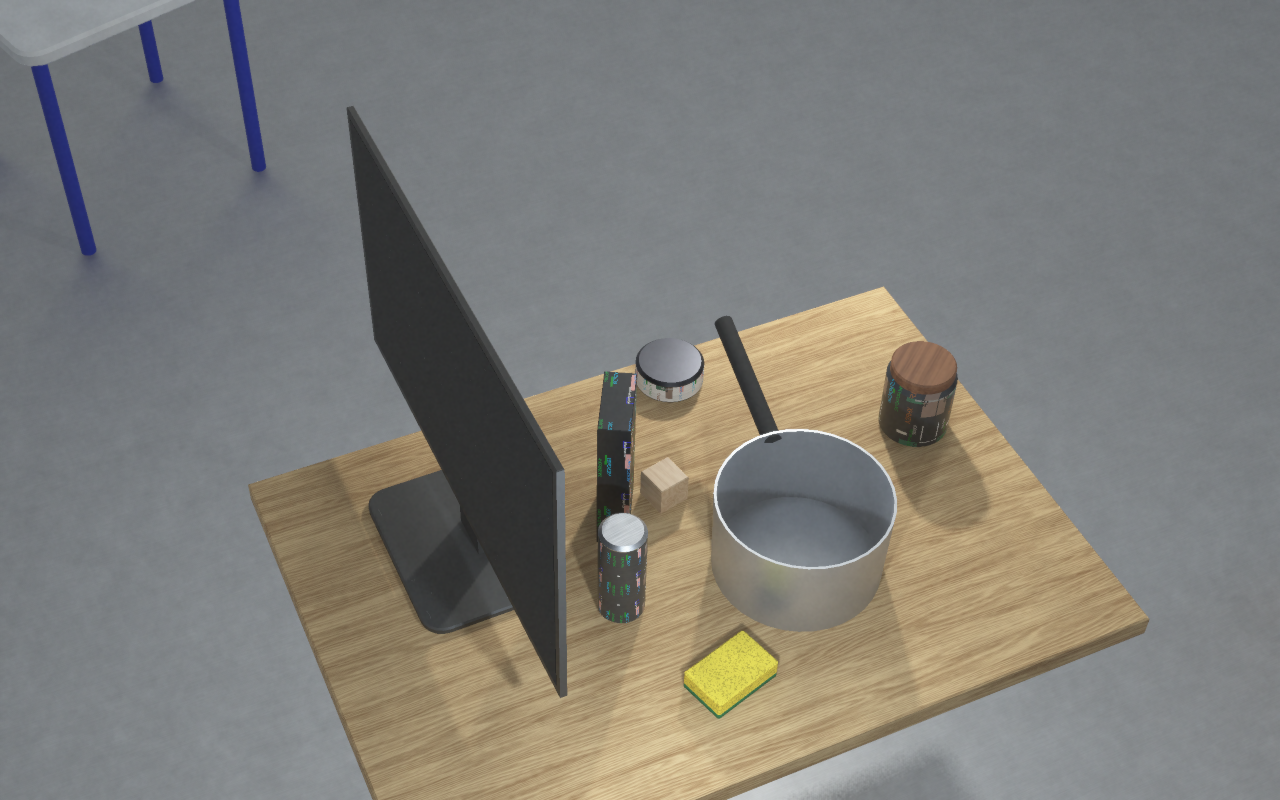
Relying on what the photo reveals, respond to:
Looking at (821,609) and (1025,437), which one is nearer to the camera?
(821,609)

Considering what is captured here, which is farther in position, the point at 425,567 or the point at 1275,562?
the point at 1275,562

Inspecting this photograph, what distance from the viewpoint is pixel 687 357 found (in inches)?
86.73

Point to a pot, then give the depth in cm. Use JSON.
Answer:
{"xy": [797, 518], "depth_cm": 207.0}

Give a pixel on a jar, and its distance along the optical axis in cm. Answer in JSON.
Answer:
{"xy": [918, 394], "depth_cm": 209.0}

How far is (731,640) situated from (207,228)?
1853 mm

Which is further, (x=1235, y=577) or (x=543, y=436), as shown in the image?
(x=1235, y=577)

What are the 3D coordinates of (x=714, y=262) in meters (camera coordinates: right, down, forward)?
(0.141, -0.260, 3.382)

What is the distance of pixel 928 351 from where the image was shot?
6.948ft

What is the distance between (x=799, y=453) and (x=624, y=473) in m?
0.22

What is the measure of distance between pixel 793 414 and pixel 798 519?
0.17 meters

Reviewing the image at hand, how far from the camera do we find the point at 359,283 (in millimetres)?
3320

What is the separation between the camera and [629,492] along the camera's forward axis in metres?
1.98

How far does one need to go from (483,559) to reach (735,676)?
323 mm

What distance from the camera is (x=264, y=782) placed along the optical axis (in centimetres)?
259.0

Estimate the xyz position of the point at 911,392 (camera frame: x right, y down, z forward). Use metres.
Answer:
(0.318, -0.009, 2.092)

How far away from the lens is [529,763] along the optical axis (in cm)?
184.2

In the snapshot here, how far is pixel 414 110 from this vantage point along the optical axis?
3.68 meters

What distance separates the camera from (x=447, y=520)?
204.8 cm
